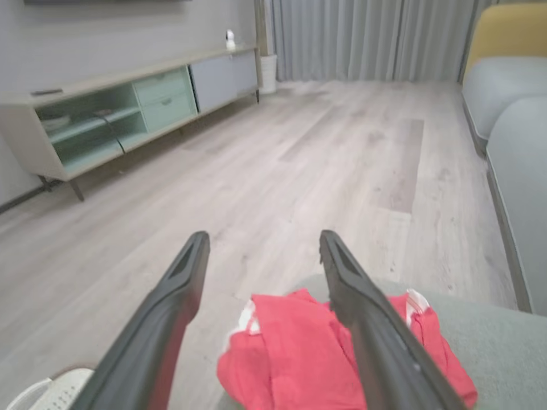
Under 0.31 m from the camera, the white basket @ (53, 390)? (Y/N)
N

camera to the low cabinet @ (125, 114) distance pls
Give it in metres.
1.5 m

Where along the depth axis is the surface at (102, 75), counting from the camera? Give it in metres.
1.6 m

The garment @ (297, 353) and the surface at (47, 40): which of them is farther from the lens?
the surface at (47, 40)

Tell me if the surface at (309, 193) is beyond 0.72 m from the camera. (Y/N)
Y

Identify the one closer to the camera: the surface at (15, 265) or the surface at (209, 295).
the surface at (209, 295)

